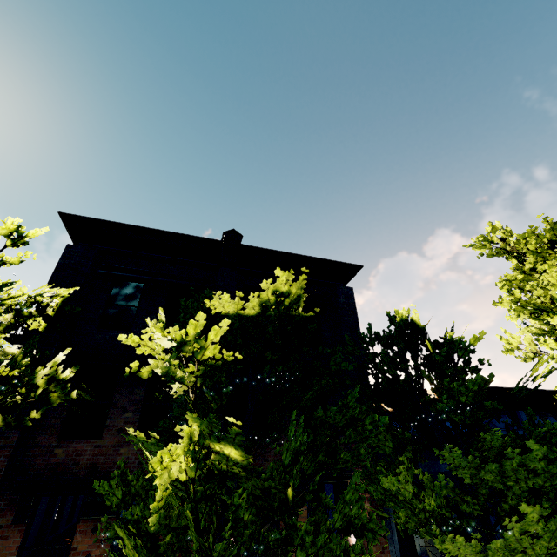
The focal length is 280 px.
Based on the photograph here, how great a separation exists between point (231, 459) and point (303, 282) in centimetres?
369

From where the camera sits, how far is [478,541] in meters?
4.93

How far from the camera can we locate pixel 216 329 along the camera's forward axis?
405 cm

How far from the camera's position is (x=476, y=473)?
5523mm

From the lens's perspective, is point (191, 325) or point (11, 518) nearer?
point (191, 325)

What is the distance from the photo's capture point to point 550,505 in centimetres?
522

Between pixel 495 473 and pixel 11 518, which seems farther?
pixel 11 518

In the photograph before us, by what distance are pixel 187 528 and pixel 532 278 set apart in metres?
15.3

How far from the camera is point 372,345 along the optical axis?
824 centimetres

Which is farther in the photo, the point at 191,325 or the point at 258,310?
the point at 258,310

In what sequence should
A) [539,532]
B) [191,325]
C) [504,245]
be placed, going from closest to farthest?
[191,325]
[539,532]
[504,245]

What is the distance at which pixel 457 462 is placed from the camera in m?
5.59

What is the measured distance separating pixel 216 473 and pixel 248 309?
114 inches

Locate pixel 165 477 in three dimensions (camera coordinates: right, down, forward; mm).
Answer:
(-1364, 2407, 3371)

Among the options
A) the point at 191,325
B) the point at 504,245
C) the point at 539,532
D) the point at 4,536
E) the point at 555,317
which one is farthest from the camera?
the point at 504,245

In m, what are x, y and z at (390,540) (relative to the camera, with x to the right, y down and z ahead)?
(3.39, 7.94, 8.45)

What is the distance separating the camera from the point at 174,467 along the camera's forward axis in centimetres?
348

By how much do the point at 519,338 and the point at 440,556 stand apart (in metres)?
11.5

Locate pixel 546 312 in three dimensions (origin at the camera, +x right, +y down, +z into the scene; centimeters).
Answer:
(1101, 138, 1145)

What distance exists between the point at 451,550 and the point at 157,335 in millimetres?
6372

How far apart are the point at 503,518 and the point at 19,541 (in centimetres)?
1020

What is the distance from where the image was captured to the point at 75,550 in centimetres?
626

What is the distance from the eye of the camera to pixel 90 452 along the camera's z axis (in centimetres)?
718
